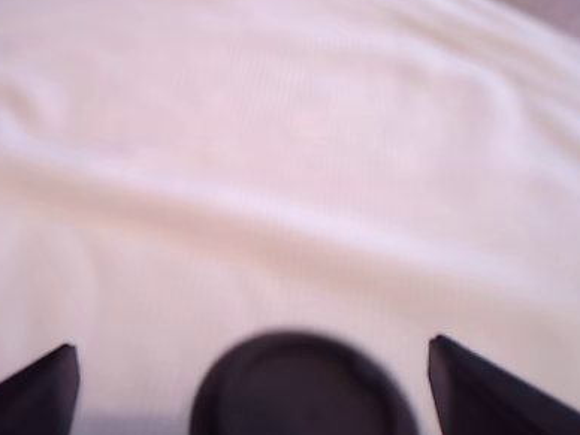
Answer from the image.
more remote of the spot at (440,362) and the spot at (392,358)	The spot at (392,358).
sensor-to-spot at (456,353) distance	124 millimeters.
estimated depth of the spot at (465,375)	116 millimeters.
